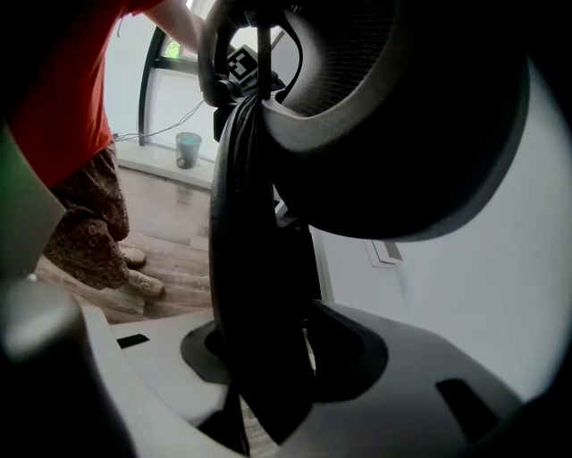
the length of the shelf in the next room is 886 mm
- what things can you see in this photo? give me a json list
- ["person", "red shirt", "patterned trousers", "shoes", "bucket", "cable", "wooden floor", "window", "black and white square marker", "white wall", "gripper parts"]
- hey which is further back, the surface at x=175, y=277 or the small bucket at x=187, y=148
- the small bucket at x=187, y=148
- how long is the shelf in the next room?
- 886 mm
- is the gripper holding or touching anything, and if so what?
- it's hard to tell, but there's a large black curved object right up against the gripper.
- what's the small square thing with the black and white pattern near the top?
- it looks like a printed fiducial marker, the kind used for tracking.
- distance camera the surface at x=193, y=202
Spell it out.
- one hundred five centimetres
